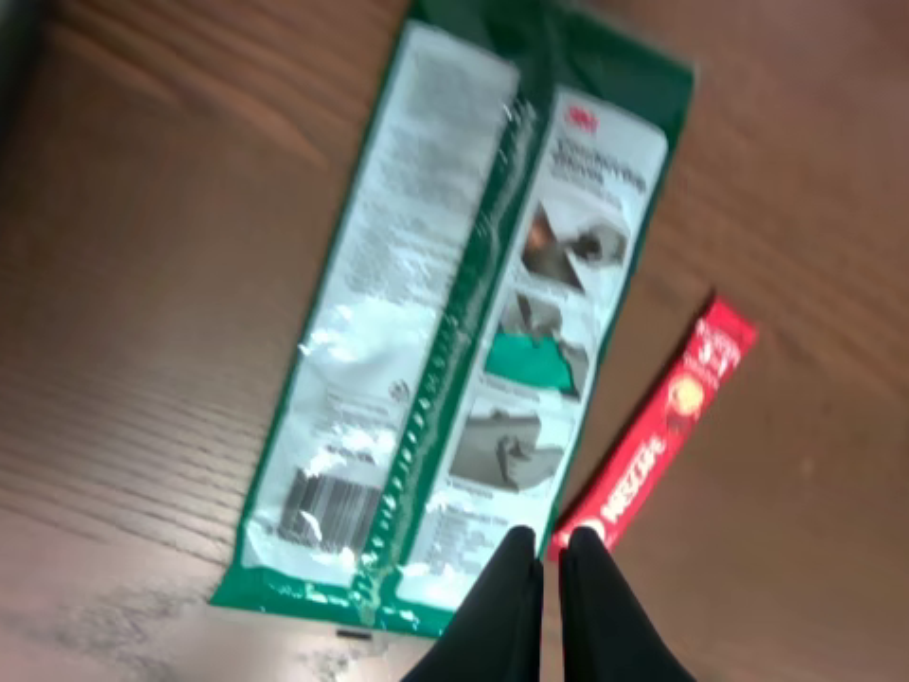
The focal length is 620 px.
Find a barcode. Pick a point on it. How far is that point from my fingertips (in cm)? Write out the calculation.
Where the fingertips would meet: at (538, 560), depth: about 9.5 cm
Barcode: at (332, 502), depth: about 26.1 cm
Forward = object depth - fingertip depth = 26.1 - 9.5 = 16.6 cm
Right of the fingertips: about -9.0 cm
Down from the fingertips: about 3.5 cm
Distance = sqrt(forward^2 + right^2 + down^2) = sqrt(16.6^2 + (-9.0)^2 + 3.5^2) = 19.2 cm
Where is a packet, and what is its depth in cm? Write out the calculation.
Pixel: (525, 129)
Edges: (321, 282), (594, 372)
Span in pixels = sqrt((594 - 321)^2 + (372 - 282)^2) = 287 px
Actual span: about 12.8 cm
Depth = focal length * actual span / span in pixels = 620 * 12.8 / 287 = 27.7 cm
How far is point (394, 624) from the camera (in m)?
0.274
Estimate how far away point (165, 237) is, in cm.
25.0
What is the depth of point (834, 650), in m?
0.363
